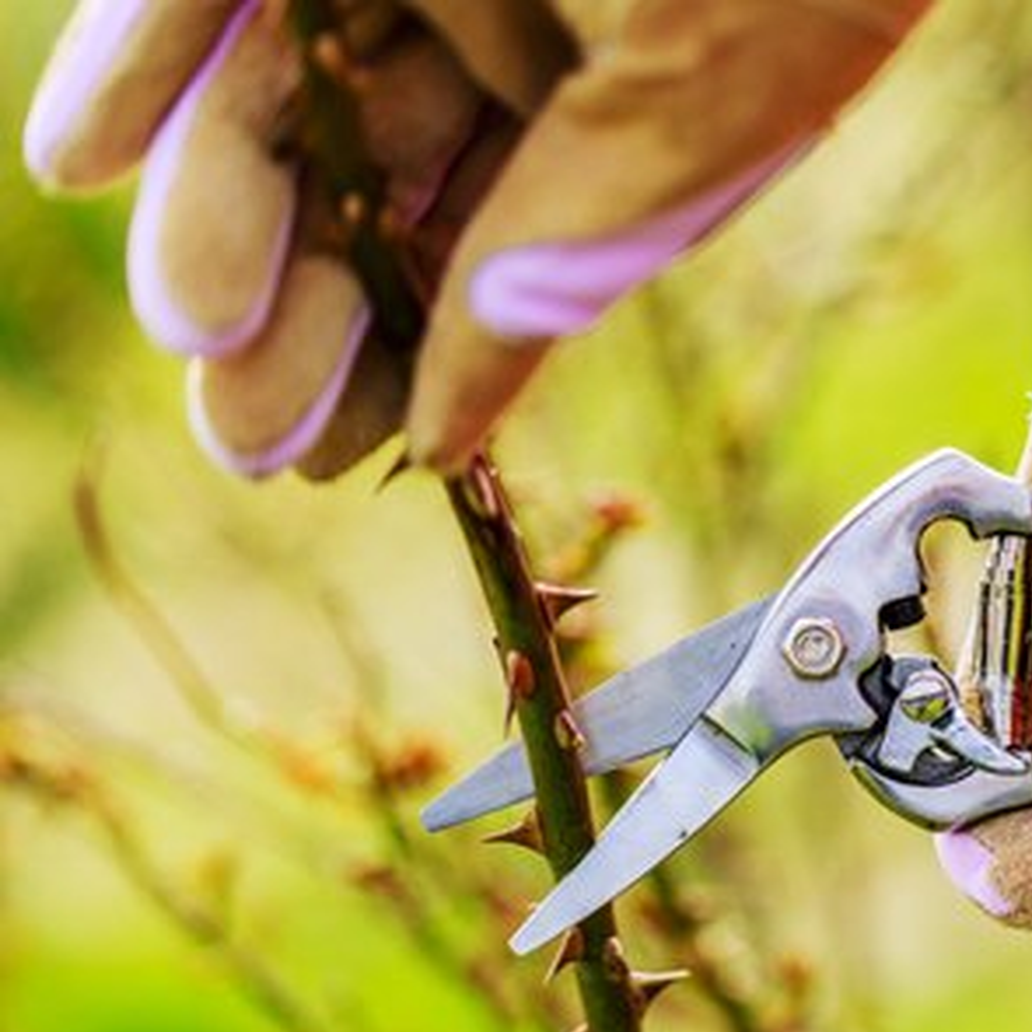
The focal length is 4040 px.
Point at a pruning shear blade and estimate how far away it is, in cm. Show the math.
Location: (617, 718)
Endpoints: (425, 827), (767, 613)
Size in the image = sqrt((767 - 425)^2 + (827 - 613)^2) = 403 px
Physical size ≈ 6.7 cm
Distance from the camera = focal length * physical size / size in the image = 4040 * 6.7 / 403 = 67.2 cm
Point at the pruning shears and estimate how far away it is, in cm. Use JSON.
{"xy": [970, 725], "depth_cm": 66.2}
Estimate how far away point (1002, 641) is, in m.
0.67
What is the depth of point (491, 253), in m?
0.58
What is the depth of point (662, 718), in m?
0.67
